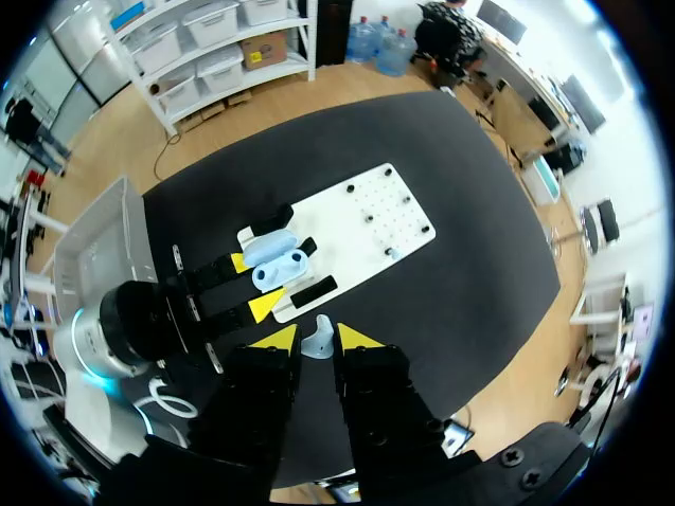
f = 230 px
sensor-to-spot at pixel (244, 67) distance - 112.1 cm
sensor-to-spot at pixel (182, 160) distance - 114.4 cm
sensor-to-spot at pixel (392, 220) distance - 36.0 cm
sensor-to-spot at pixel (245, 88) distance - 114.8 cm
